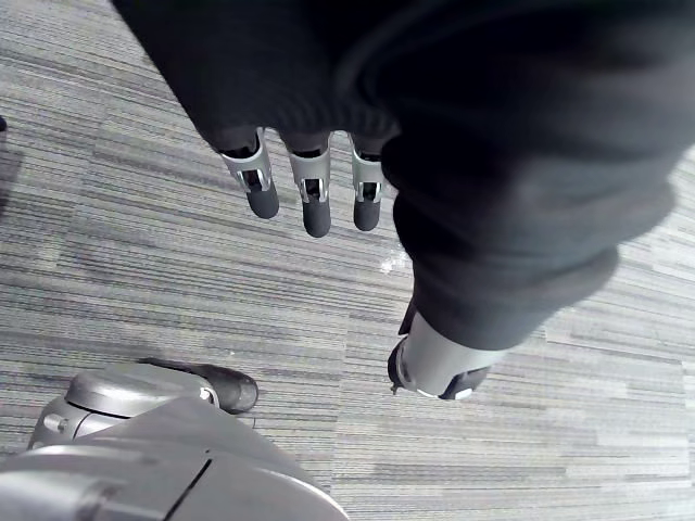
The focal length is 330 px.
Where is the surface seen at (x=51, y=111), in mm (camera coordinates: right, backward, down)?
(-447, -478, -237)

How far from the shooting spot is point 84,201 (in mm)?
478

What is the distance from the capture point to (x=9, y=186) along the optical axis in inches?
17.81

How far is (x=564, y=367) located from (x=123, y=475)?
0.808 m

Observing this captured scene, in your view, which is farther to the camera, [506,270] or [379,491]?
[379,491]

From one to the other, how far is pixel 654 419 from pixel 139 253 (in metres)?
1.117

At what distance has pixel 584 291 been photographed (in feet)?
0.302

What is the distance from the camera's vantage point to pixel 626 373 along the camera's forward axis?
29.85 inches

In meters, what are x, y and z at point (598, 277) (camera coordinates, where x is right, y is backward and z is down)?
(0.060, -0.083, 0.001)

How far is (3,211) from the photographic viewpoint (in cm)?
44.8

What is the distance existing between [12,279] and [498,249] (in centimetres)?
62.4

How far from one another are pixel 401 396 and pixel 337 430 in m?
0.129

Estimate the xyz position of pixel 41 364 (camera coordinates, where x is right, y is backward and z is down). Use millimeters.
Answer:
(-427, -444, 124)

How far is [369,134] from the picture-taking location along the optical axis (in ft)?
0.256

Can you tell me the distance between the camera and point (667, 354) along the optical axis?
801mm

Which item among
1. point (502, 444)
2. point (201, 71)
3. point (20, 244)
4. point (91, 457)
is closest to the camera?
point (201, 71)

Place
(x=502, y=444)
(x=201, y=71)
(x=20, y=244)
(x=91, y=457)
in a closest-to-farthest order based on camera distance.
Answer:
1. (x=201, y=71)
2. (x=91, y=457)
3. (x=20, y=244)
4. (x=502, y=444)

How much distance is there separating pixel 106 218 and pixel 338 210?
35.4 cm

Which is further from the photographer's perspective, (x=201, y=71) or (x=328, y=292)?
(x=328, y=292)

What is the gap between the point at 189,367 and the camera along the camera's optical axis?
0.496m

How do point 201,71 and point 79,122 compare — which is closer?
point 201,71

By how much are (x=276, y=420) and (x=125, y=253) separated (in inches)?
13.46

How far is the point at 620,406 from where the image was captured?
74.3 centimetres
